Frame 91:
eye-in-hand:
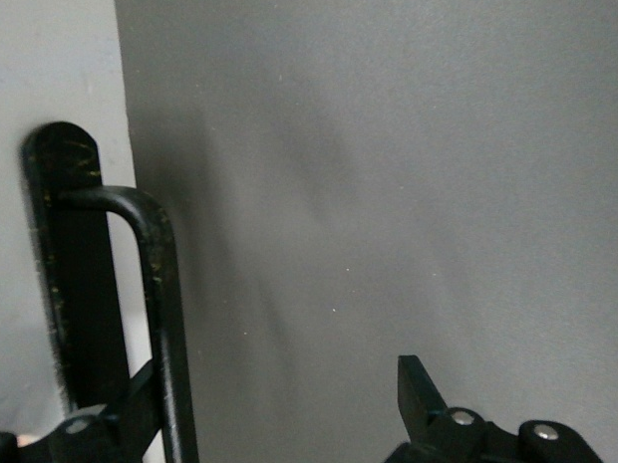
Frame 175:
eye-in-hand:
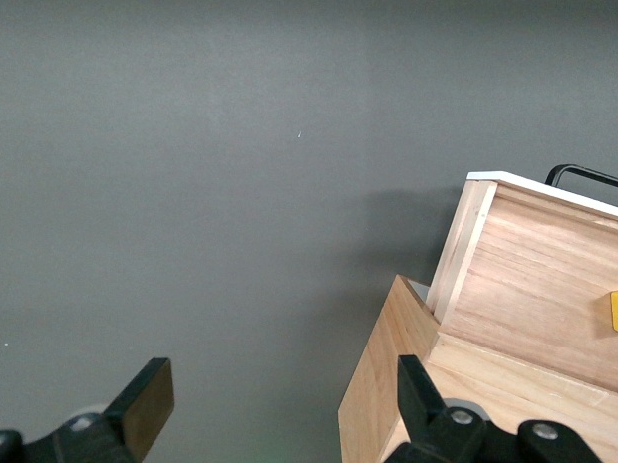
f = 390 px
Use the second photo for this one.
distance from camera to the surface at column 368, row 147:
0.56 m
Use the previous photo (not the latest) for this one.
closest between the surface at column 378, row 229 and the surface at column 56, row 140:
The surface at column 56, row 140
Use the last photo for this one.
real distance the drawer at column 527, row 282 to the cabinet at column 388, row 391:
0.23 m
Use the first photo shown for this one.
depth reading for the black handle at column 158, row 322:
0.13 m
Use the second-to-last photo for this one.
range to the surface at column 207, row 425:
0.33 m
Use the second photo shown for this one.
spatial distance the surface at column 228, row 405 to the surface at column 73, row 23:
0.62 m
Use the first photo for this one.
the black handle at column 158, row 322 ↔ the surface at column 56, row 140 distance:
0.07 m
